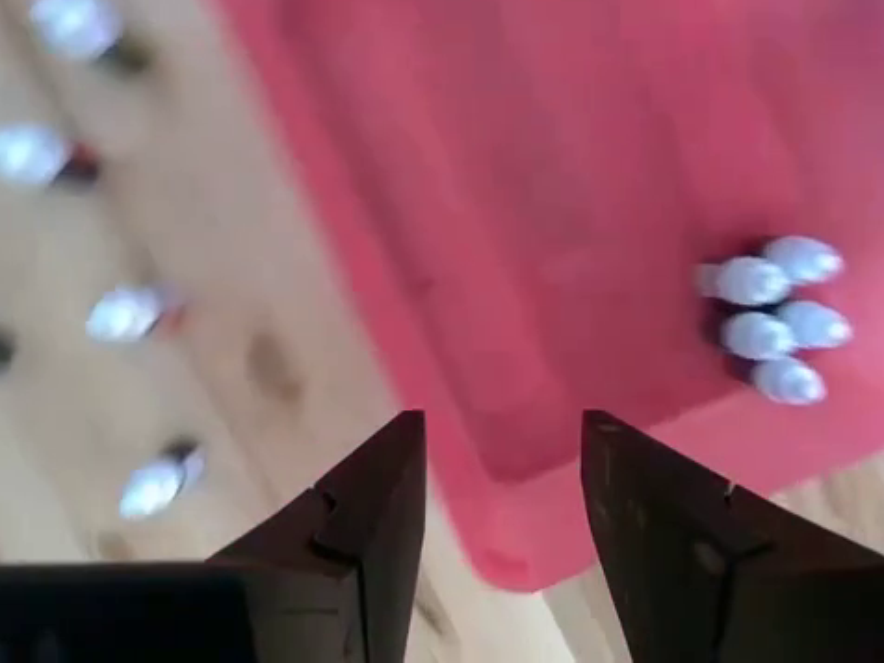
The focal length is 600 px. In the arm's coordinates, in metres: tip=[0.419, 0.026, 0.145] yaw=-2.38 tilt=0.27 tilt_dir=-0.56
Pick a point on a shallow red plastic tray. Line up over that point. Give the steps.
Shallow red plastic tray: pixel (556, 143)
Going straight down, the gripper lands at: (499, 341)
Error right in the image ≈ 0.022 m
Error up in the image ≈ 0.083 m
Image right, in the arm's axes = (cos(yaw), sin(yaw)) = (cos(-2.38), sin(-2.38)) = (-0.724, -0.690)
Image up, in the arm's axes = (-sin(yaw), cos(yaw)) = (0.690, -0.724)
Move = error right × image right + error up × image up = 0.022 × (-0.724, -0.690) + 0.083 × (0.690, -0.724) = (0.041, -0.075) m
Target = tip + move = (0.419, 0.026) + (0.041, -0.075) = (0.460, -0.049) m
Distance to move = √(0.041² + (-0.075)²) = 0.085 m
Lined up before moving (within 0.02 m)? 0.085 ≥ 0.02, so no
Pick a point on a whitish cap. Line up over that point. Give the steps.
Whitish cap: pixel (26, 151)
Going straight down, the gripper lands at: (499, 341)
Error right in the image ≈ -0.170 m
Error up in the image ≈ 0.072 m
Image right, in the arm's axes = (cos(yaw), sin(yaw)) = (cos(-2.38), sin(-2.38)) = (-0.724, -0.690)
Image up, in the arm's axes = (-sin(yaw), cos(yaw)) = (0.690, -0.724)
Move = error right × image right + error up × image up = -0.170 × (-0.724, -0.690) + 0.072 × (0.690, -0.724) = (0.173, 0.065) m
Target = tip + move = (0.419, 0.026) + (0.173, 0.065) = (0.592, 0.091) m
Distance to move = √(0.173² + 0.065²) = 0.185 m
Lined up before moving (within 0.02 m)? 0.185 ≥ 0.02, so no
